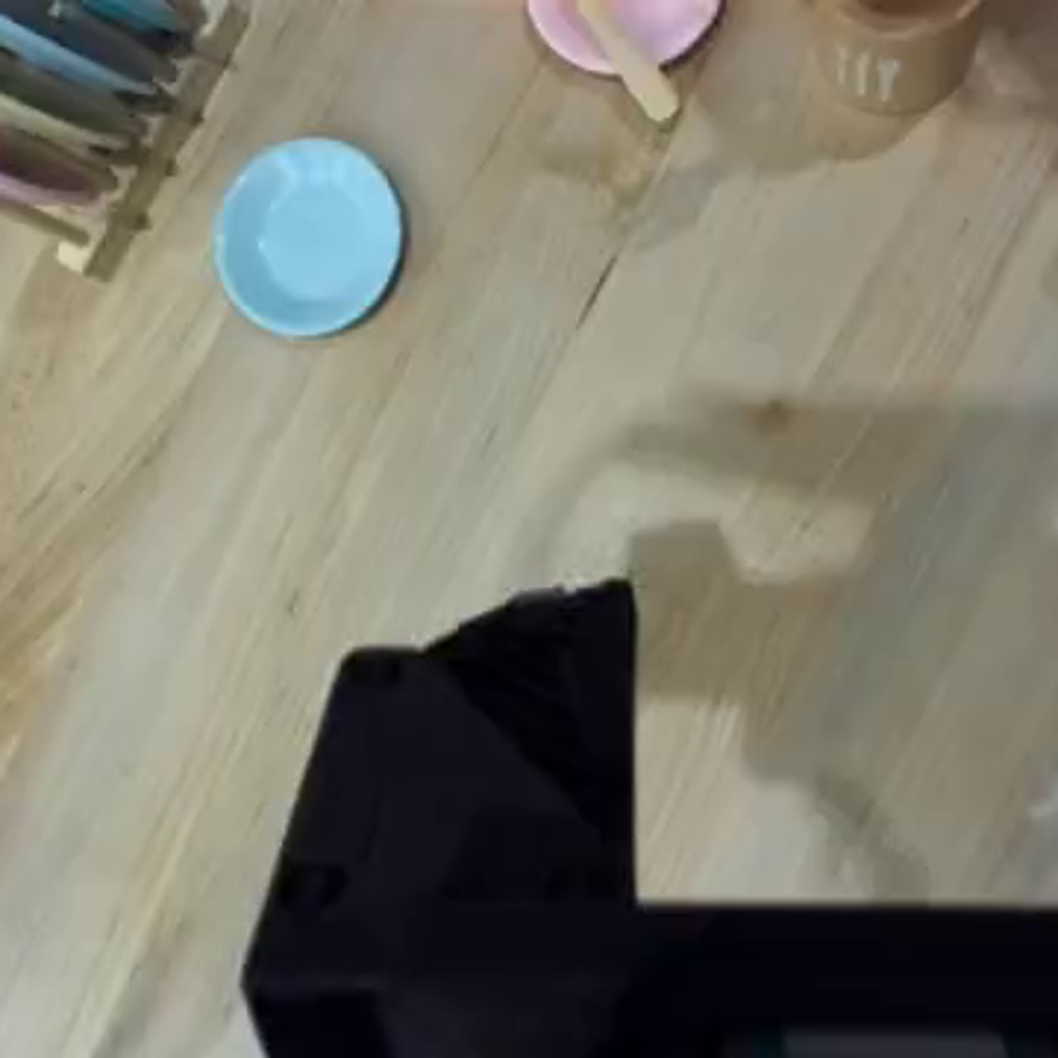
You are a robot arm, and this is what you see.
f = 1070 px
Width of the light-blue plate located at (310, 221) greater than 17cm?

no

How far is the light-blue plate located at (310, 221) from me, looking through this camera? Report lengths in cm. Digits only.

43.1

